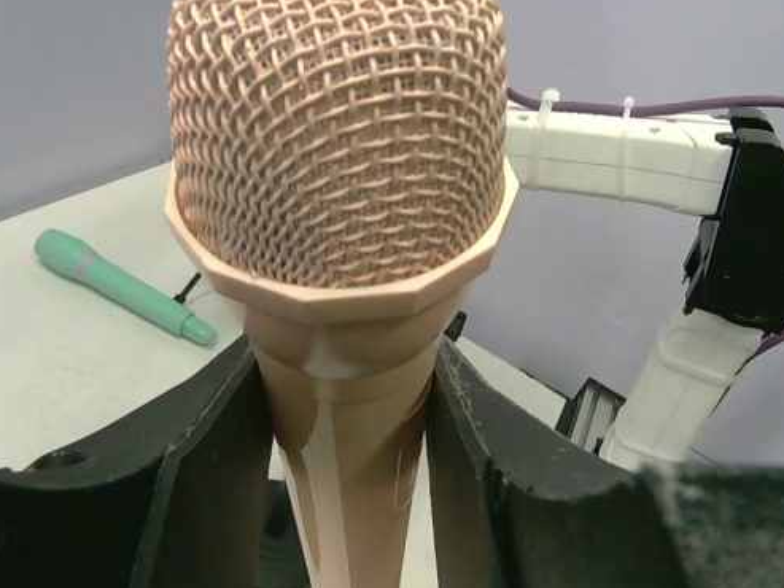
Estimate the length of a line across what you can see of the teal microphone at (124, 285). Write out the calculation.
Actual span: about 23.4 cm
Endpoints: (37, 239), (215, 333)
Apparent span = sqrt((215 - 37)^2 + (333 - 239)^2) = 201 px
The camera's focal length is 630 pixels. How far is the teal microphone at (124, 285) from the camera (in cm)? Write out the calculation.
Depth = focal length * actual span / apparent span = 630 * 23.4 / 201 = 73.3 cm
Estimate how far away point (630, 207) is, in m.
0.760
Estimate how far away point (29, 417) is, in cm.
57.8
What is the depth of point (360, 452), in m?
0.116
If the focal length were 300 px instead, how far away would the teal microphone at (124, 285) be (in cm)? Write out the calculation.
Depth = focal length * actual span / apparent span = 300 * 23.4 / 201 = 34.9 cm
